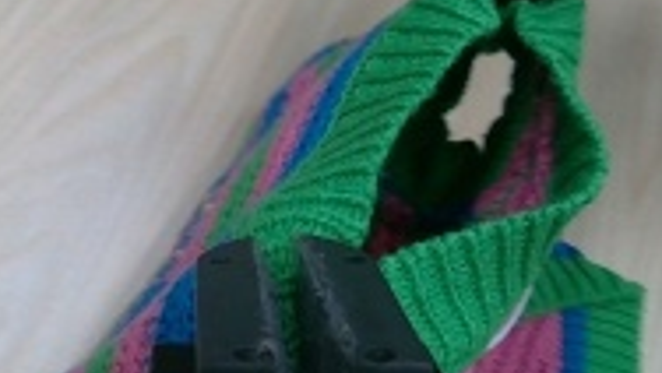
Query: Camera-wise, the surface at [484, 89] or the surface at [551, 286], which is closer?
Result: the surface at [551, 286]
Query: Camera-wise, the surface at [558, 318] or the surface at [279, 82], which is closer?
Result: the surface at [558, 318]
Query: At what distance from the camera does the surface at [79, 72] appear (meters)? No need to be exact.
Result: ~0.26 metres
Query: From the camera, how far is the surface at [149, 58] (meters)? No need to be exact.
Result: ~0.28 metres
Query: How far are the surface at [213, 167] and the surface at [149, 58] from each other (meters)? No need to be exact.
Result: ~0.05 metres
